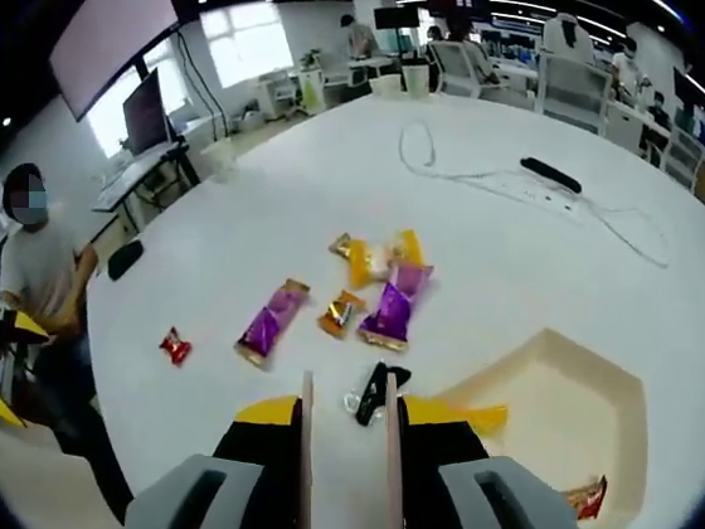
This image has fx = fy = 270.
(1) Judging by depth only, is pixel (252, 102) nearer to the viewer than pixel (331, 217)?
Solution: no
(2) Is pixel (373, 384) out past 88 mm from the camera?
Solution: yes
(3) Pixel (439, 480) vs pixel (297, 255): is the first one nearer the camera?
Solution: yes
(4) Along the viewing direction, how far away is pixel (324, 338)? Roughly is fine.
Solution: ~224 mm
(5) What distance separates pixel (239, 124) from the camera? Roughly is fine.
Solution: ~3786 mm
(6) Pixel (297, 255) and pixel (324, 338): distance? Roughly is fine.
Solution: ~116 mm
(7) Estimate how far pixel (239, 124) lies from pixel (331, 217) in the physical scene. Roughly is fine.
Solution: ~4564 mm
